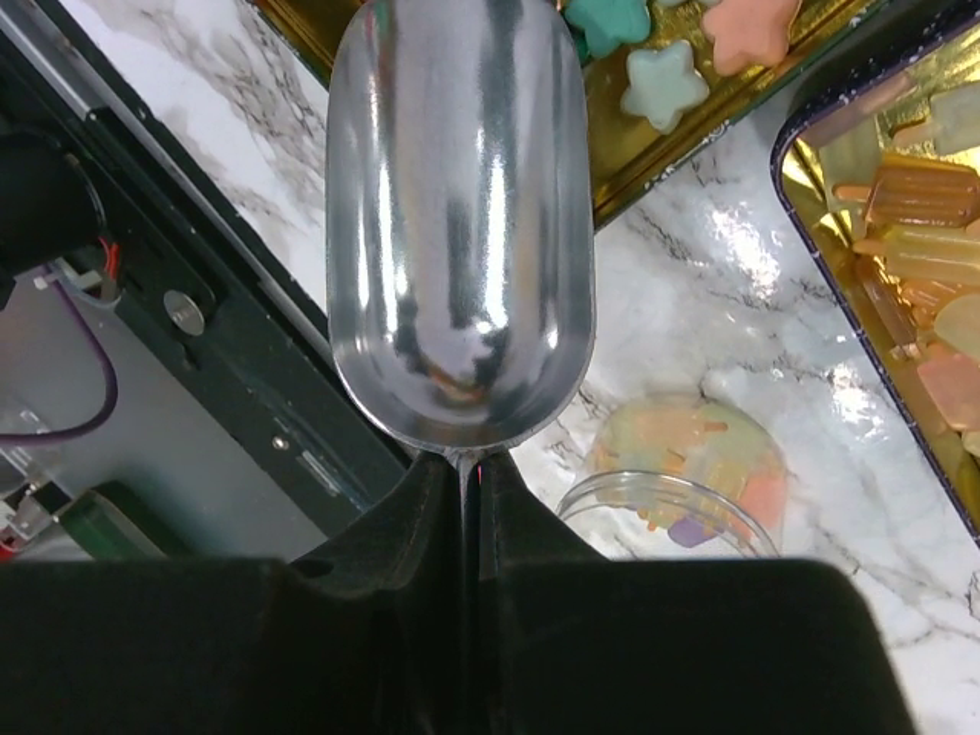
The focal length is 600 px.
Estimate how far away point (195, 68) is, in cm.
25.7
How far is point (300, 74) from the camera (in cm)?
23.5
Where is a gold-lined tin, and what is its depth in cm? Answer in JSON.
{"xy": [631, 153], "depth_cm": 18.7}
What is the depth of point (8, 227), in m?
0.28
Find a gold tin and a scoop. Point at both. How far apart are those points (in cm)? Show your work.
Gold tin: at (951, 65), depth ≈ 14.5 cm
Scoop: at (461, 302), depth ≈ 11.9 cm
Gap in the image plane ≈ 13.3 cm
Depth gap = 14.5 - 11.9 = 2.6 cm
Distance = √(gap in the image plane² + depth gap²) = √(13.3² + 2.6²) = 13.6 cm
